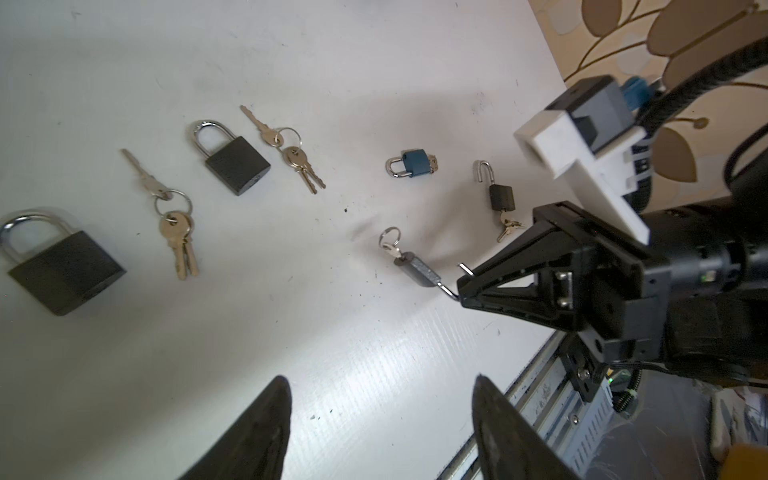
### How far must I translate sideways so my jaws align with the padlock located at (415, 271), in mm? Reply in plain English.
With respect to the gripper tips, the lateral displacement of the padlock located at (415, 271) is 27 millimetres to the right.

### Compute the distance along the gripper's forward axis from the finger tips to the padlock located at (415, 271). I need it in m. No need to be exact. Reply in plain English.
Only counting the approach direction, the padlock located at (415, 271) is forward of the fingertip plane by 0.12 metres.

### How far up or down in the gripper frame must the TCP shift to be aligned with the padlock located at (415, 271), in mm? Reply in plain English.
The up/down offset of the padlock located at (415, 271) from the tool axis, in the gripper's frame, is 27 millimetres down.

